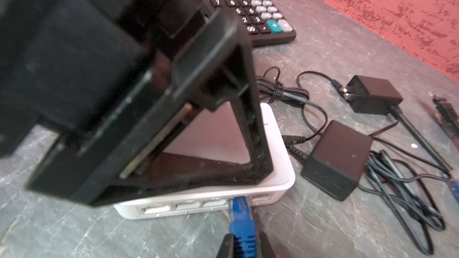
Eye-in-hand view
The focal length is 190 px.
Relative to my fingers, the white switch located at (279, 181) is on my right.
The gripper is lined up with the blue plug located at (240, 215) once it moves 0 millimeters left and 6 millimeters up.
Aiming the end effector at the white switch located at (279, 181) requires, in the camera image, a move up.
